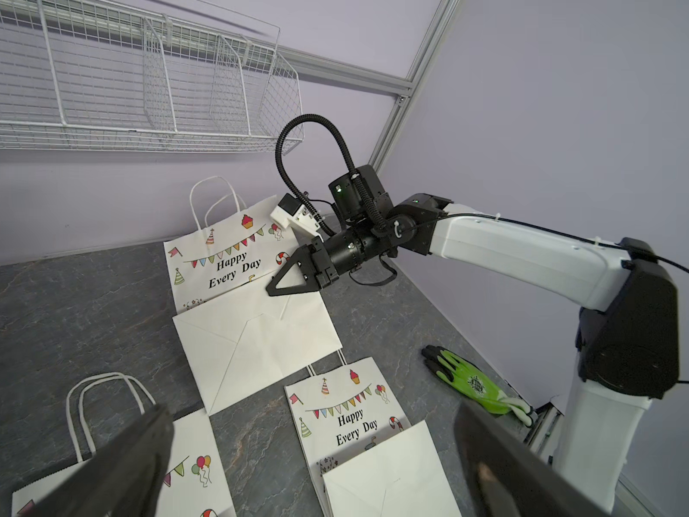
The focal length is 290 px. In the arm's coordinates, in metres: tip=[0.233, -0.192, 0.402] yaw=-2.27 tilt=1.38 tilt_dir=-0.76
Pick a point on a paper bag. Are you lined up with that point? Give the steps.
Paper bag: at (193, 490)
Spot straight below the gripper: below the image
Gap right in the image ≈ -0.030 m
Gap up in the image ≈ 0.070 m
Image right, in the arm's axes = (cos(yaw), sin(yaw)) = (cos(-2.27), sin(-2.27)) = (-0.644, -0.765)
Image up, in the arm's axes = (-sin(yaw), cos(yaw)) = (0.765, -0.644)
Move = gap right × image right + gap up × image up = -0.030 × (-0.644, -0.765) + 0.070 × (0.765, -0.644) = (0.073, -0.022) m
New position = tip + move = (0.233, -0.192) + (0.073, -0.022) = (0.306, -0.214) m
Length of the move = √(0.073² + (-0.022)²) = 0.076 m
Lined up (within 0.02 m)? 0.076 ≥ 0.02, so no
